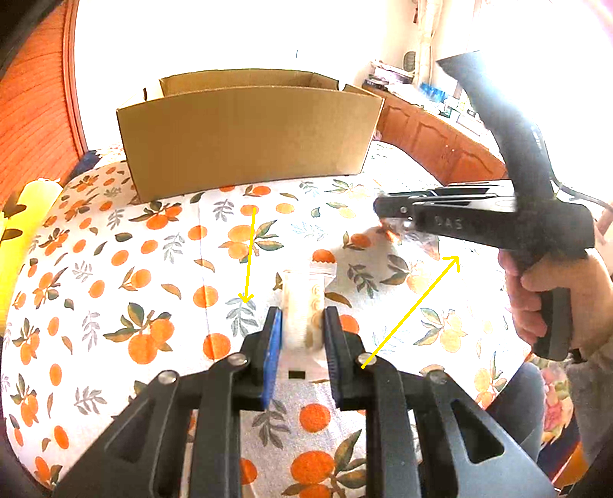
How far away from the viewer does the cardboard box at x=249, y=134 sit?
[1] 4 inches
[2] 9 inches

2

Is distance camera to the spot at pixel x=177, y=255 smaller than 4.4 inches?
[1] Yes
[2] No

2

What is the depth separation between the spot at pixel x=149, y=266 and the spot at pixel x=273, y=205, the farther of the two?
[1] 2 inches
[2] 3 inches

2

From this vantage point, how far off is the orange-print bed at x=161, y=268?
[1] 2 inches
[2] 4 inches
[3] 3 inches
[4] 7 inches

4

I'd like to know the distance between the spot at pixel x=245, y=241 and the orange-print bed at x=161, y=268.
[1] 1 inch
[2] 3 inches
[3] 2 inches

2

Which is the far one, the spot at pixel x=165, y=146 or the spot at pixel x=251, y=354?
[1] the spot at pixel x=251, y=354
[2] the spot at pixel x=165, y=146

2

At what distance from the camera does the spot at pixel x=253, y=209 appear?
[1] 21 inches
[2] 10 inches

2

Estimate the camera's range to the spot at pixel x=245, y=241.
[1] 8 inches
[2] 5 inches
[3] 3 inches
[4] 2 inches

1

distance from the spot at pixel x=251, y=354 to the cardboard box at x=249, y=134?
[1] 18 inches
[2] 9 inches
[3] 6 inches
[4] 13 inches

2

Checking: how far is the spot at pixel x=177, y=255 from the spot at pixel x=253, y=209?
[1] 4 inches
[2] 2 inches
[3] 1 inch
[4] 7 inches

1

